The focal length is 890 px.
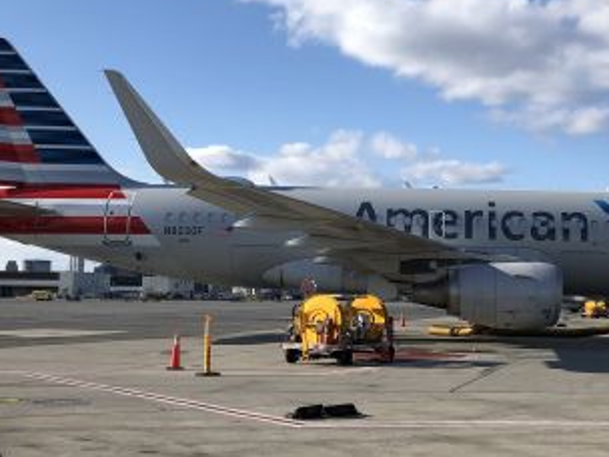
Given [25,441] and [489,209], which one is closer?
[25,441]

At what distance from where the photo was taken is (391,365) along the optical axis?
1841 cm

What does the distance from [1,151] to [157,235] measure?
560 cm

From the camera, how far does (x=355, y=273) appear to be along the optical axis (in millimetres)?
24432

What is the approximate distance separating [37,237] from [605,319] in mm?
31713

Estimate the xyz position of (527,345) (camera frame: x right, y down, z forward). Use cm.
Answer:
(599, 315, 2347)

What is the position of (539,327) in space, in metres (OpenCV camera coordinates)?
(5.78, 2.44, 21.44)

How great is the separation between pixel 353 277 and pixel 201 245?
4.62 metres

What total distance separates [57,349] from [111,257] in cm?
424

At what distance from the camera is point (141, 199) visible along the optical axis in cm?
2627

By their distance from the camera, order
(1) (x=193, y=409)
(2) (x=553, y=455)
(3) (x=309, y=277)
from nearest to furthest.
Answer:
(2) (x=553, y=455) → (1) (x=193, y=409) → (3) (x=309, y=277)

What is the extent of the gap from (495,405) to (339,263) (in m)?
12.3

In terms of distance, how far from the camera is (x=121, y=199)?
26308mm

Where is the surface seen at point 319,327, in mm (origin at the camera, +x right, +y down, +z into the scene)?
(345, 2140, 19295)

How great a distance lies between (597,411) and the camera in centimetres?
1181

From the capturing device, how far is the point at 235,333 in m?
30.8

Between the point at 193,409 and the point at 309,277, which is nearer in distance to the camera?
the point at 193,409

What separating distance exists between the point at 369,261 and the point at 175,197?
20.7ft

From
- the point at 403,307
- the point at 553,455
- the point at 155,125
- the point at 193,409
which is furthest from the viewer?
the point at 403,307

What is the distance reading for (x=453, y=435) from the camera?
9.94 metres

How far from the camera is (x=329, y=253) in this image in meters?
24.2

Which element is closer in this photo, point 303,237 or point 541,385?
point 541,385

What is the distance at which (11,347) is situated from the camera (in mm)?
23429
